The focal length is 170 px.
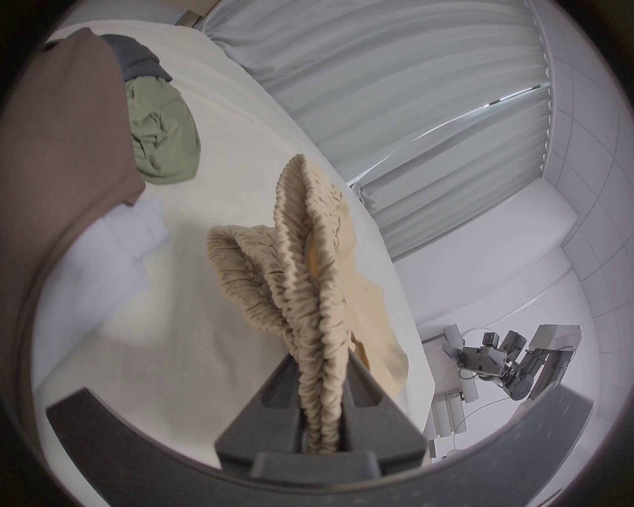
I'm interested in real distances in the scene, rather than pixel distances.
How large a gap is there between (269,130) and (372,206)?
126.0cm

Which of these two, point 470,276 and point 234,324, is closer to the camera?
point 234,324

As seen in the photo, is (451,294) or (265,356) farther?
(451,294)

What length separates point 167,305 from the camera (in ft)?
0.295

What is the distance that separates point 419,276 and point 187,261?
2289 millimetres

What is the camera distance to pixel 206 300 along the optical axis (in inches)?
4.57

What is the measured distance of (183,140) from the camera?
11.6 cm

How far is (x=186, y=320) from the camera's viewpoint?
0.317ft

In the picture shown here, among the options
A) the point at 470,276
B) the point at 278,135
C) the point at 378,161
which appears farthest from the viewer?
the point at 470,276

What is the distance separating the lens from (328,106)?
2.665 ft

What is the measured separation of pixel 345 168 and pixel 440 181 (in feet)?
2.958

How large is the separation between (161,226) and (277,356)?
0.146 metres

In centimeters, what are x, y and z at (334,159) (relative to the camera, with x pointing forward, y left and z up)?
(111.7, -12.8, 66.6)

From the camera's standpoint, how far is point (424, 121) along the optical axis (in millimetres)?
865

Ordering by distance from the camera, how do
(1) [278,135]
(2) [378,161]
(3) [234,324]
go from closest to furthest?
(3) [234,324] < (1) [278,135] < (2) [378,161]

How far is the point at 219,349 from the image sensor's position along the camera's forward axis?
10.6cm

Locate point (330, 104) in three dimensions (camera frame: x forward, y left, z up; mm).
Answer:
(803, -81, 877)

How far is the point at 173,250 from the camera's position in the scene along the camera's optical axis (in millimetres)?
108

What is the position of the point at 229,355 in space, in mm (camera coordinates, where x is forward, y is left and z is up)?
(109, 66, -77)

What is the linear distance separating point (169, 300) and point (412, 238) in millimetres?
2118

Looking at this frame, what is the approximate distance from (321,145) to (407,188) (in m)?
0.823

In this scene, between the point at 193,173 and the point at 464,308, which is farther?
the point at 464,308

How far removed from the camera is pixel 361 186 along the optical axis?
1.316 metres
